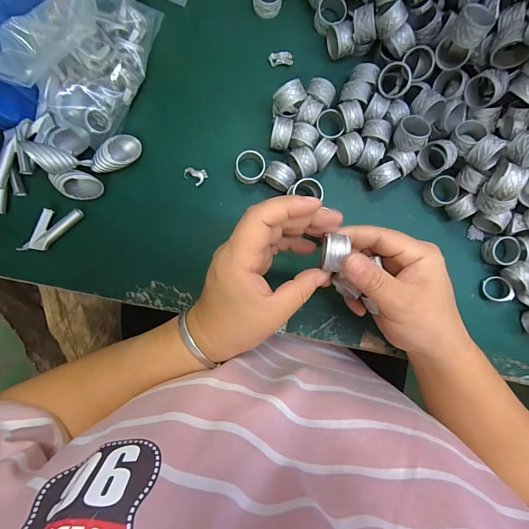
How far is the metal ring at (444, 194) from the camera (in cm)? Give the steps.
Edge pixels: (422, 192), (459, 192)
Actual size: about 3.6 cm
Size in pixels = 459 - 422 = 37 px
Focal length: about 320 px
Distance = focal length * actual size / size in pixels = 320 * 3.6 / 37 = 31.1 cm
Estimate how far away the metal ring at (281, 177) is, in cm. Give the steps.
Edge pixels: (267, 167), (293, 184)
Actual size: about 2.9 cm
Size in pixels = sqrt((293 - 267)^2 + (184 - 167)^2) = 31 px
Distance = focal length * actual size / size in pixels = 320 * 2.9 / 31 = 29.9 cm
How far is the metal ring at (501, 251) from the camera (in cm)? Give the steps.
Edge pixels: (480, 251), (522, 251)
Actual size: about 4.1 cm
Size in pixels = 522 - 480 = 42 px
Distance = focal length * actual size / size in pixels = 320 * 4.1 / 42 = 31.2 cm
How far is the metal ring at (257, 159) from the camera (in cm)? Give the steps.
Edge pixels: (249, 149), (249, 185)
Actual size: about 3.3 cm
Size in pixels = 185 - 149 = 36 px
Distance = focal length * actual size / size in pixels = 320 * 3.3 / 36 = 29.3 cm
